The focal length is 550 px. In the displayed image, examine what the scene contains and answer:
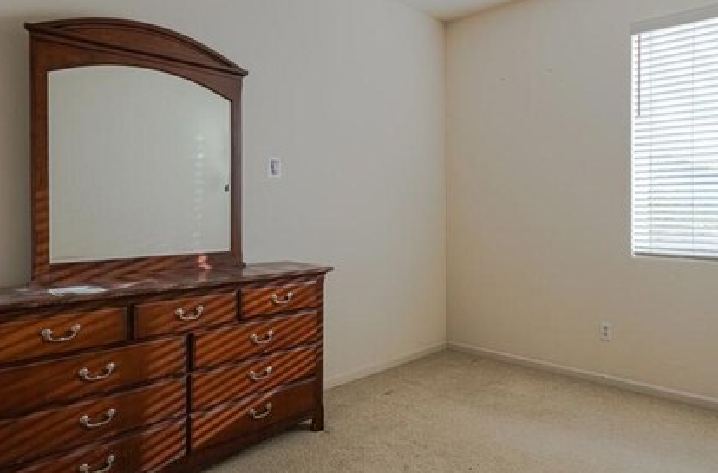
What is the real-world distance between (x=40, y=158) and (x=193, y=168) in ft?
2.25

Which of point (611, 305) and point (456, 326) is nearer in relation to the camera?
point (611, 305)

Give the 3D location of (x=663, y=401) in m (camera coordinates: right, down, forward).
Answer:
(1.89, 1.02, 3.27)

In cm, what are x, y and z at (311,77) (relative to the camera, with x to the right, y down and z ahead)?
(-29, -102, 354)

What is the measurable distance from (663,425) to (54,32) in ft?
11.7

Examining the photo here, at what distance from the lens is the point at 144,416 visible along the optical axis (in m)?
2.44

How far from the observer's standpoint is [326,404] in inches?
136

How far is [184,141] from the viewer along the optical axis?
295 cm

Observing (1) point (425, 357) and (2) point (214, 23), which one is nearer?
(2) point (214, 23)

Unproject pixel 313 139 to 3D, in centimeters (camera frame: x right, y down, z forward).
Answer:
(-28, -63, 357)

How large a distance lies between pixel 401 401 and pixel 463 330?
1.24 metres

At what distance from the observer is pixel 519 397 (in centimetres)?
344

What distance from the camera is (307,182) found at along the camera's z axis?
11.7 ft

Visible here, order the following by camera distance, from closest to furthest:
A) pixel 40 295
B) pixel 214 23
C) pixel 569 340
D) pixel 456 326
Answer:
pixel 40 295
pixel 214 23
pixel 569 340
pixel 456 326

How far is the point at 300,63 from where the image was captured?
3.48 meters

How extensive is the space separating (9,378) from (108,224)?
820mm

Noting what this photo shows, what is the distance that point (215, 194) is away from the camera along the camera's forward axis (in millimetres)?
3087

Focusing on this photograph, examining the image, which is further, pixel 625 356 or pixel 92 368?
pixel 625 356

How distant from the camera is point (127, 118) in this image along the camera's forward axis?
276cm

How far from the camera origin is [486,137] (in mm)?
4225

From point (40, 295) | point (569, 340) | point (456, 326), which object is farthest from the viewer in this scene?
point (456, 326)

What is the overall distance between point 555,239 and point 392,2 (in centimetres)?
212

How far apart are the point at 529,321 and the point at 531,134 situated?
1389mm
